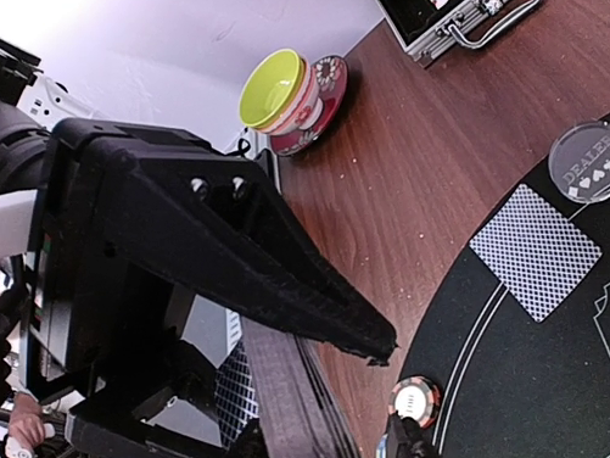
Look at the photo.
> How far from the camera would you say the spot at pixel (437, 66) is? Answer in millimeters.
393mm
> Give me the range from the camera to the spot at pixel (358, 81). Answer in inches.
19.5in
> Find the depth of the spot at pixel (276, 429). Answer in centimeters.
7.7cm
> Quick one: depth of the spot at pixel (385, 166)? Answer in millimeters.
403mm
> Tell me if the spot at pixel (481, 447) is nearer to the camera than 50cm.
yes
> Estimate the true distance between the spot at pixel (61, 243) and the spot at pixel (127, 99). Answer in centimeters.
63.0cm
